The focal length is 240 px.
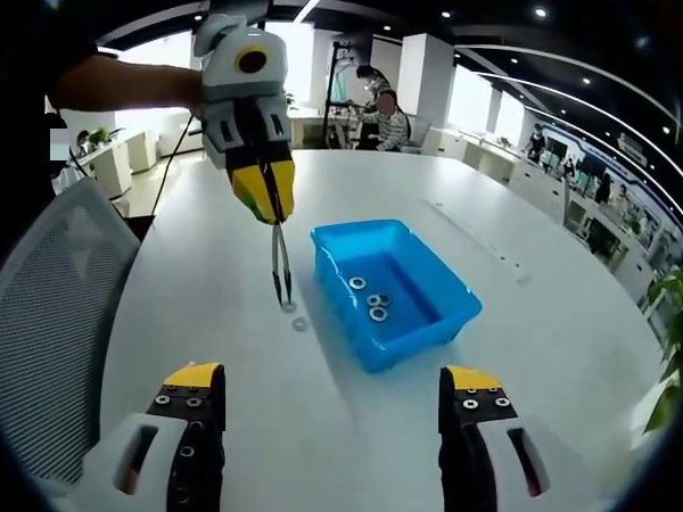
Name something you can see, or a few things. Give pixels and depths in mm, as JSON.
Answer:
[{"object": "loose washer", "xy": [298, 323], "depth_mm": 228}]

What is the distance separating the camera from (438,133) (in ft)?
10.197

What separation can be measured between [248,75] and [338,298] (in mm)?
220

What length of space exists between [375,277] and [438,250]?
0.445 feet

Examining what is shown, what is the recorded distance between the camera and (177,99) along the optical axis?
0.542ft

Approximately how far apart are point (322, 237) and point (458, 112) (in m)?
5.081

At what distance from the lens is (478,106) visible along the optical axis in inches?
148.40

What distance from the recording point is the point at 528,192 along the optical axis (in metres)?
1.794

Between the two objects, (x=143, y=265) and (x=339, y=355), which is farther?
(x=143, y=265)

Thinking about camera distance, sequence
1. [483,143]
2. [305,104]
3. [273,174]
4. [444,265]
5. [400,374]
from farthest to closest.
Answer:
[305,104]
[483,143]
[444,265]
[400,374]
[273,174]

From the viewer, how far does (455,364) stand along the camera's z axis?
7.95 inches

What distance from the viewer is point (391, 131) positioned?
2043 mm

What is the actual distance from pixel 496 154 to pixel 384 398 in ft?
10.665

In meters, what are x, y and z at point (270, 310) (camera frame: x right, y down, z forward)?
(-0.073, 0.056, 0.237)

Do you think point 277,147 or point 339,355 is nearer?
point 277,147

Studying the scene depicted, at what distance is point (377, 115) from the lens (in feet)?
6.771

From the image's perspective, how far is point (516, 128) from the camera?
13.345 ft

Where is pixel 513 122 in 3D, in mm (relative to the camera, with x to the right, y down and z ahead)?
(4145, -3219, 3993)
